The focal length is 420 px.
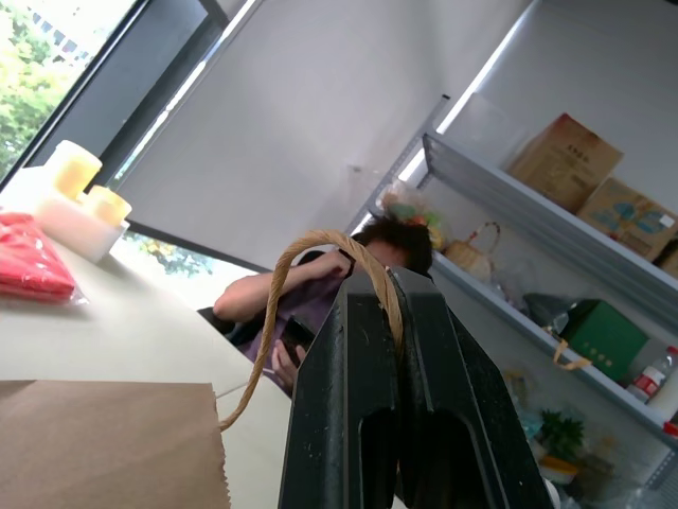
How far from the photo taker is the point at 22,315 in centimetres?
39.6

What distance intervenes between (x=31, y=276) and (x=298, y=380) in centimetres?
46.3

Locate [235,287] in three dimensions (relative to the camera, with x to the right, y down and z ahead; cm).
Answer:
(-26.6, 8.6, 108.0)

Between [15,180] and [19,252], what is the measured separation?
184 millimetres

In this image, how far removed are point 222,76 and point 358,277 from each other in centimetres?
106.5

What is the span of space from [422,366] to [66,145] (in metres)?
0.679

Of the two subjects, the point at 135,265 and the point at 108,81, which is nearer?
the point at 135,265

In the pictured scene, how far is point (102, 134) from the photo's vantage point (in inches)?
36.13

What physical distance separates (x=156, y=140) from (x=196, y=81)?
0.167m

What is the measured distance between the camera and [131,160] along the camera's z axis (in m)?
0.930

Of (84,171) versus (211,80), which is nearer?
(84,171)

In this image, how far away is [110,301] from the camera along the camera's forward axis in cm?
54.4

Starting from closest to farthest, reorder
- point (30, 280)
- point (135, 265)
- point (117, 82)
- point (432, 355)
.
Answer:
point (432, 355), point (30, 280), point (135, 265), point (117, 82)

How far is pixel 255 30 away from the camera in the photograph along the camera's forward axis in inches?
39.82

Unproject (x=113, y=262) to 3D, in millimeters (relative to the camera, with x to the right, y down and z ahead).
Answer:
(-359, 13, 662)

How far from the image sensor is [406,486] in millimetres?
65

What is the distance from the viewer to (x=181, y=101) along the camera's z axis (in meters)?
0.958

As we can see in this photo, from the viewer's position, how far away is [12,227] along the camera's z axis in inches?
18.73

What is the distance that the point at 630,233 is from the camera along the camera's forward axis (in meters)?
1.371

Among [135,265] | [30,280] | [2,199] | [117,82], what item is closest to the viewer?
[30,280]

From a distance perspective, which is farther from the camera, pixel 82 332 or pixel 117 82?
pixel 117 82

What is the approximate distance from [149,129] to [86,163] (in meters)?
0.362

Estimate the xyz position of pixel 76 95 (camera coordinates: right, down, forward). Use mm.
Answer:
(-597, -362, 941)
